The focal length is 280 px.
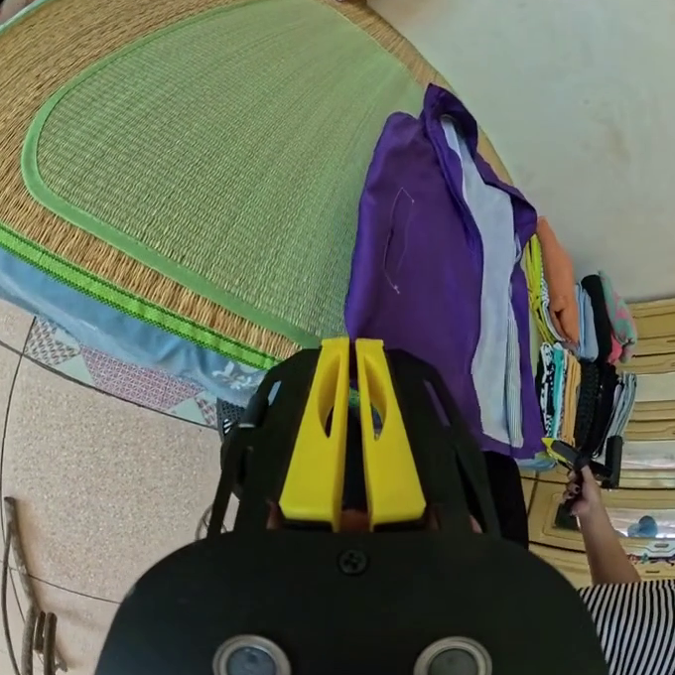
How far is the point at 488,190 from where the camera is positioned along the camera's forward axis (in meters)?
0.549

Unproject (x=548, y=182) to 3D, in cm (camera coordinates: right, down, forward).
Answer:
(74.4, -57.3, 73.7)

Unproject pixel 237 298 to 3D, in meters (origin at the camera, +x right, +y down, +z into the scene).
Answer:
(-0.080, -0.032, 0.215)

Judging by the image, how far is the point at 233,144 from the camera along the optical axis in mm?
229

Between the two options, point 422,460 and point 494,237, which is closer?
point 422,460

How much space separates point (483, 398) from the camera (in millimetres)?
420

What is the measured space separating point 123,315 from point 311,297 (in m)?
0.158

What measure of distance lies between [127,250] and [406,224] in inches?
12.28

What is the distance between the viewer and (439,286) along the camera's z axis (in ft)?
1.213

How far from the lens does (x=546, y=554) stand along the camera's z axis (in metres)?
0.895

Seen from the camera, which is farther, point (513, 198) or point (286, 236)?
point (513, 198)

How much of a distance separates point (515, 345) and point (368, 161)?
44.7 cm

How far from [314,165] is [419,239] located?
6.59 inches

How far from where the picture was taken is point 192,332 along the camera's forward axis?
0.192 m

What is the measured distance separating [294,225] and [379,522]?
0.840 ft

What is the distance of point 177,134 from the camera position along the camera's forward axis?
0.193 metres

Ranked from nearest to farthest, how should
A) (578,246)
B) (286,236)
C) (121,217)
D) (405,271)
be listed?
(121,217), (286,236), (405,271), (578,246)

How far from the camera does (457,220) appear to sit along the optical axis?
1.428 feet

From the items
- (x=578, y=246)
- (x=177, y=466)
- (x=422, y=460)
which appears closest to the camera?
(x=422, y=460)

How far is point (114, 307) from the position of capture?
16.2cm

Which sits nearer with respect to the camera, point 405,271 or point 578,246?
point 405,271

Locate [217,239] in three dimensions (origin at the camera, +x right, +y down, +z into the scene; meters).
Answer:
(-0.098, -0.080, 0.211)
